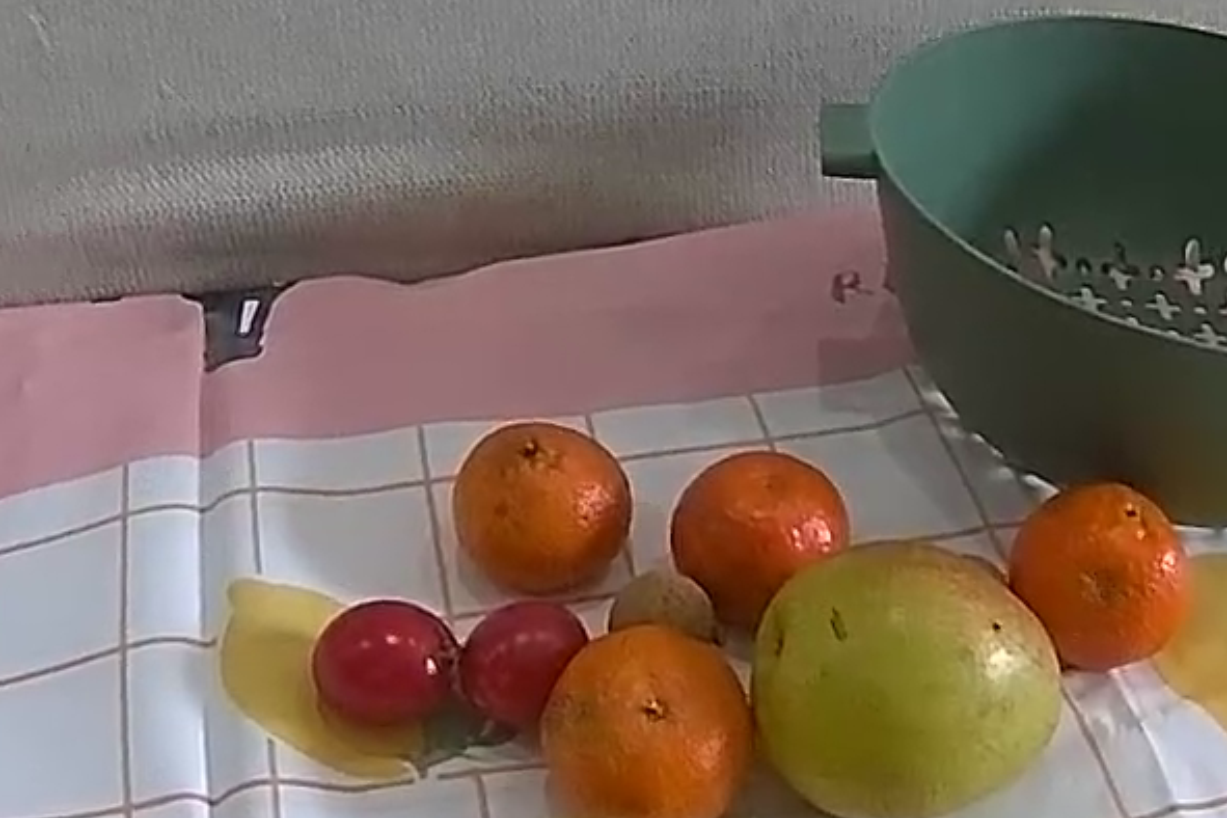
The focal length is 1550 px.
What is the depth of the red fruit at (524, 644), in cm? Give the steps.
True span ≈ 3.1 cm
Edges: (483, 714), (550, 600)
Apparent span = √((550 − 483)² + (714 − 600)²) = 132 px
Depth = focal length × true span / apparent span = 1550 × 3.1 / 132 = 36.4 cm
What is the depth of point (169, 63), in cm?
50.5
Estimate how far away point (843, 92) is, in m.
0.54
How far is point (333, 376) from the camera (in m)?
0.47
